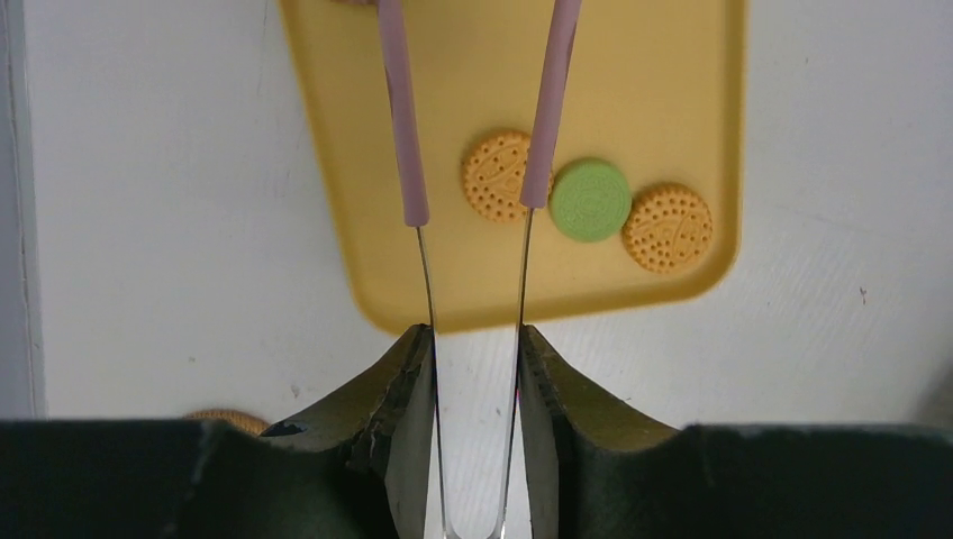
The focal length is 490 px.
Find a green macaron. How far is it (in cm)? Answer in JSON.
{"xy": [590, 202], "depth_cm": 26.7}
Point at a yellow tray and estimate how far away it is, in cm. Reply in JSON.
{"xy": [656, 72], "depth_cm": 25.1}
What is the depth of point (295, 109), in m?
0.260
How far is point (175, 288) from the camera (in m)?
0.297
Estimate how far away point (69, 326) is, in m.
0.306
